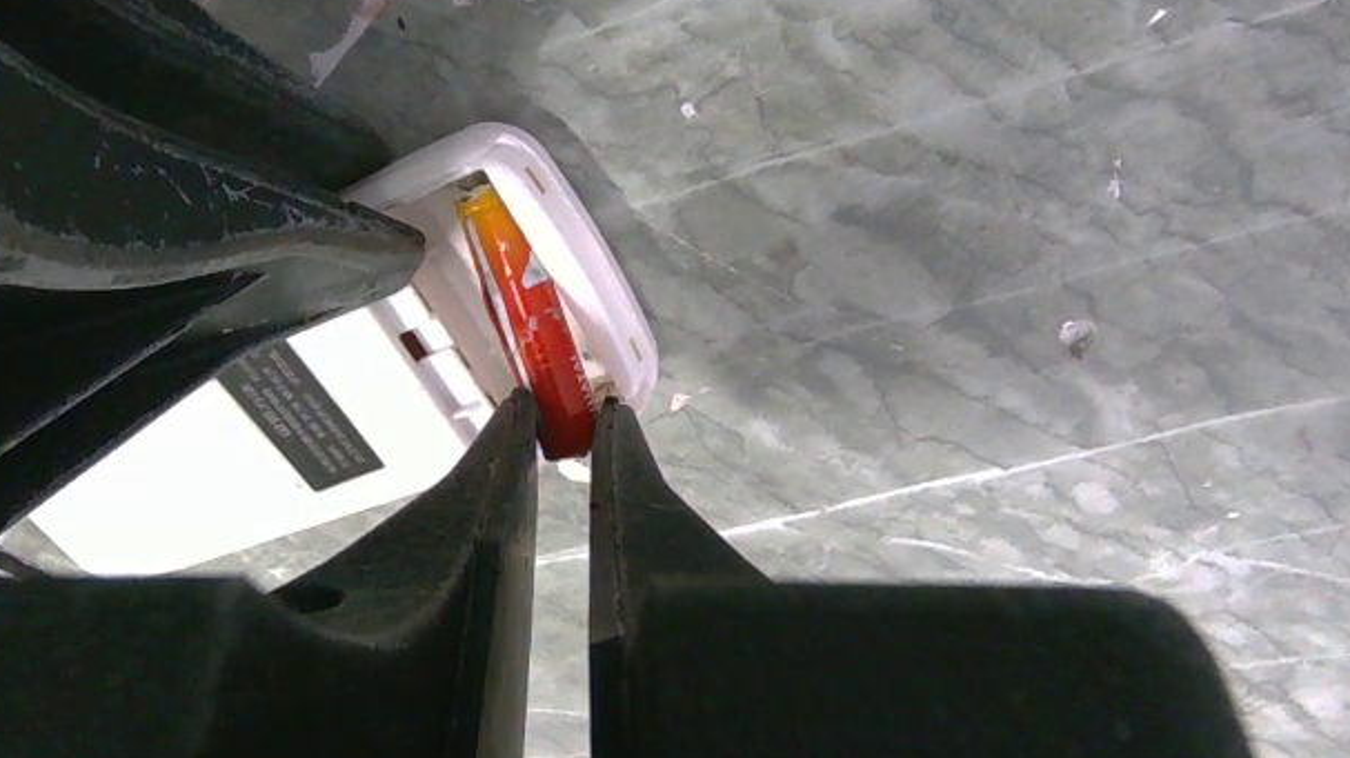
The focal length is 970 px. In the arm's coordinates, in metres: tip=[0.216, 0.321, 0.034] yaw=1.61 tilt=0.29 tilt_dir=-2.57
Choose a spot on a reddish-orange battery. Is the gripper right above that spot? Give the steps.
Reddish-orange battery: pixel (517, 283)
Spot straight below the gripper: (599, 321)
Offset right in the image ≈ -0.009 m
Offset up in the image ≈ 0.020 m
Image right, in the arm's axes = (cos(yaw), sin(yaw)) = (cos(1.61), sin(1.61)) = (-0.039, 0.999)
Image up, in the arm's axes = (-sin(yaw), cos(yaw)) = (-0.999, -0.039)
Move = offset right * image right + offset up * image up = -0.009 * (-0.039, 0.999) + 0.020 * (-0.999, -0.039) = (-0.020, -0.010) m
Goal = tip + move = (0.216, 0.321) + (-0.020, -0.010) = (0.196, 0.311) m
Length of the move = sqrt((-0.020)^2 + (-0.010)^2) = 0.022 m
Lined up (within 0.02 m)? 0.022 >= 0.02, so no
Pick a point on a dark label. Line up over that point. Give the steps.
Dark label: pixel (288, 403)
Spot straight below the gripper: (599, 321)
Offset right in the image ≈ -0.051 m
Offset up in the image ≈ -0.008 m
Image right, in the arm's axes = (cos(yaw), sin(yaw)) = (cos(1.61), sin(1.61)) = (-0.039, 0.999)
Image up, in the arm's axes = (-sin(yaw), cos(yaw)) = (-0.999, -0.039)
Move = offset right * image right + offset up * image up = -0.051 * (-0.039, 0.999) + (-0.008) * (-0.999, -0.039) = (0.010, -0.051) m
Goal = tip + move = (0.216, 0.321) + (0.010, -0.051) = (0.226, 0.270) m
Length of the move = sqrt(0.010^2 + (-0.051)^2) = 0.052 m
Lined up before moving (within 0.02 m)? 0.052 >= 0.02, so no
